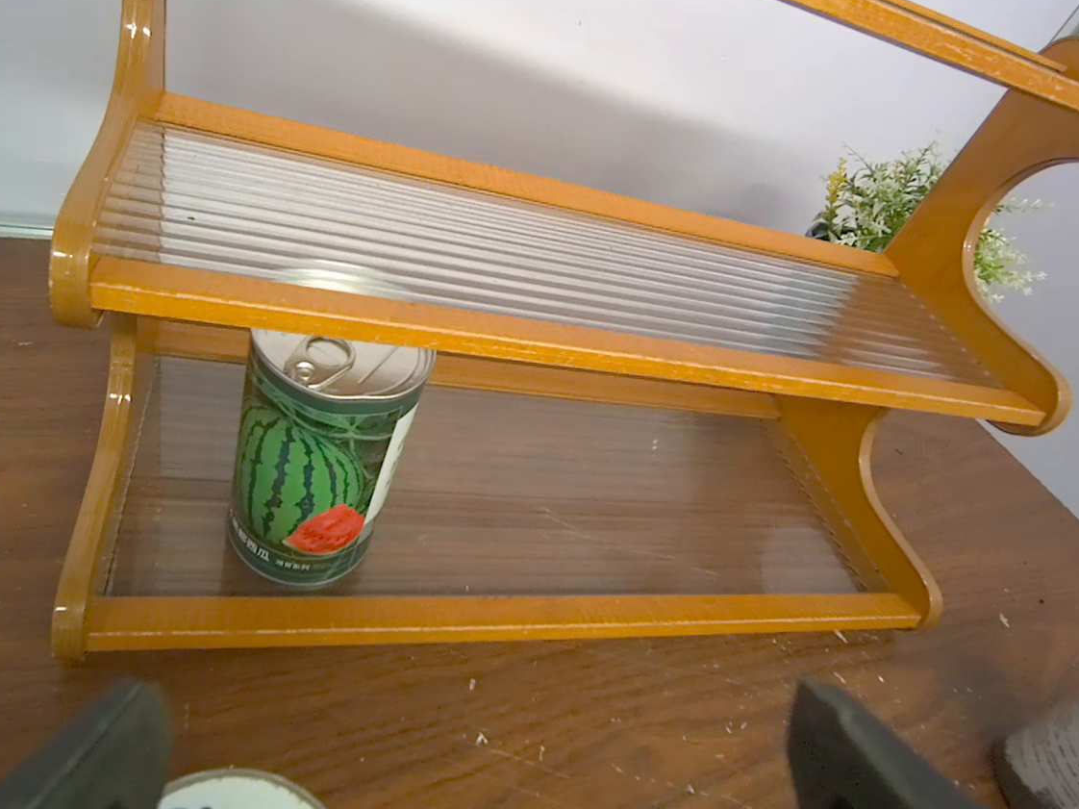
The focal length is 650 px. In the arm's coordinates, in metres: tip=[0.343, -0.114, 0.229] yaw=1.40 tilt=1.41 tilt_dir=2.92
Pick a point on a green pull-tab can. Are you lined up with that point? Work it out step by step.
Green pull-tab can: at (313, 469)
Where the gripper would land if lowered straight down: below the picture
Offset right in the picture ~ -0.029 m
Offset up in the picture ~ 0.130 m
Picture right, in the arm's axes = (cos(yaw), sin(yaw)) = (cos(1.40), sin(1.40)) = (0.170, 0.985)
Picture up, in the arm's axes = (-sin(yaw), cos(yaw)) = (-0.985, 0.170)
Move = offset right * picture right + offset up * picture up = -0.029 * (0.170, 0.985) + 0.130 * (-0.985, 0.170) = (-0.133, -0.006) m
Goal = tip + move = (0.343, -0.114) + (-0.133, -0.006) = (0.210, -0.120) m
Distance to move = sqrt((-0.133)**2 + (-0.006)**2) = 0.133 m
Lined up (within 0.02 m)? 0.133 >= 0.02, so no
